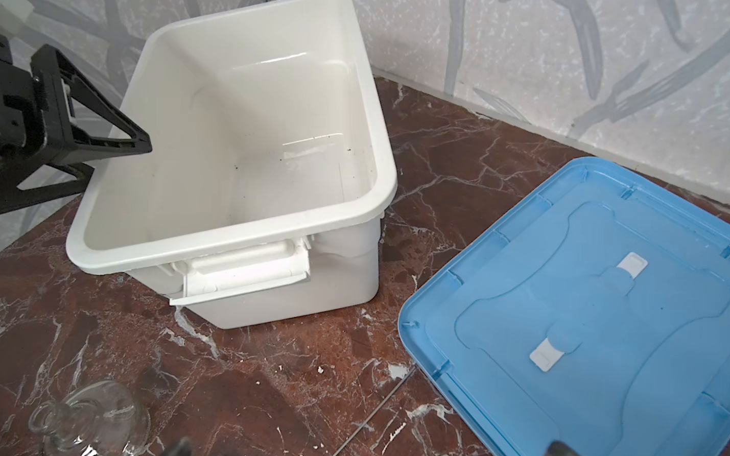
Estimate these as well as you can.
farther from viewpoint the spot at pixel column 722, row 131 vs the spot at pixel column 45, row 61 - The spot at pixel column 722, row 131
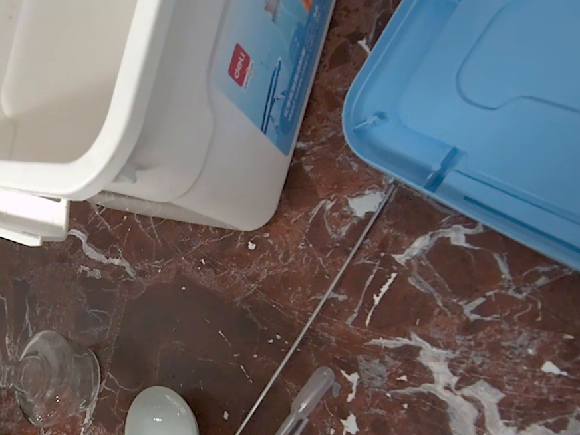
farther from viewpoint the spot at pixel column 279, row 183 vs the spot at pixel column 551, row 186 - The spot at pixel column 279, row 183
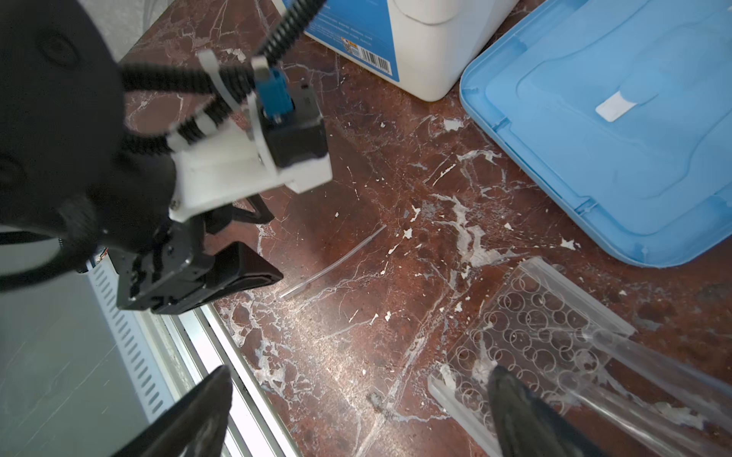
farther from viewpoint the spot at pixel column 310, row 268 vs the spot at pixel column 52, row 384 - The spot at pixel column 52, row 384
